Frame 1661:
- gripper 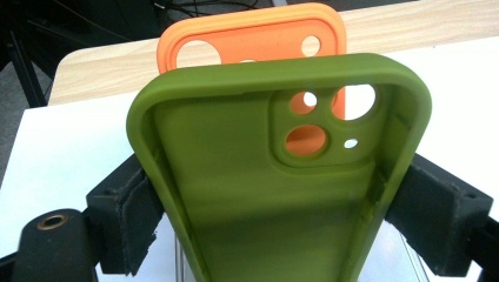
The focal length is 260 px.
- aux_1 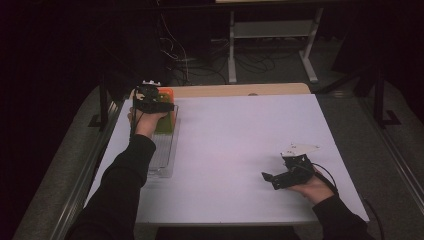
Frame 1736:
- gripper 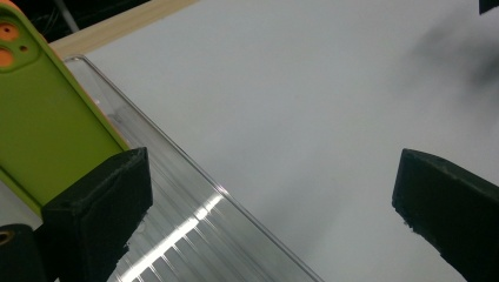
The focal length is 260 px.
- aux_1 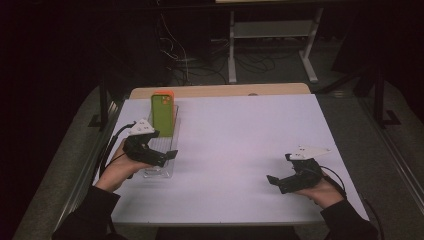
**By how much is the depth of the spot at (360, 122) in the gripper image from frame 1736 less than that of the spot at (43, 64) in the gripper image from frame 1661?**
28.0 inches

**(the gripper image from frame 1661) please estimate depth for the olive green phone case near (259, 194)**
3.4 inches

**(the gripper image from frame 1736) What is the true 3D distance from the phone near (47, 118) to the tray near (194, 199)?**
4.9 inches

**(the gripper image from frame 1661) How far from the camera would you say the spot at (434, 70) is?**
9.4 inches

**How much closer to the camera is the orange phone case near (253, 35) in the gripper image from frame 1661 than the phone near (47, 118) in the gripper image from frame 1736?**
3.1 inches

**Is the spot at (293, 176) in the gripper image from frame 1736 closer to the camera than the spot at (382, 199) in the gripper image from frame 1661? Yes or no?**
No

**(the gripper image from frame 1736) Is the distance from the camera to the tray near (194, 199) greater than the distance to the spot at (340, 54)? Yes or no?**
No

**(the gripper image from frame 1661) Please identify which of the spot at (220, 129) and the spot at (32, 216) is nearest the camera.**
The spot at (220, 129)

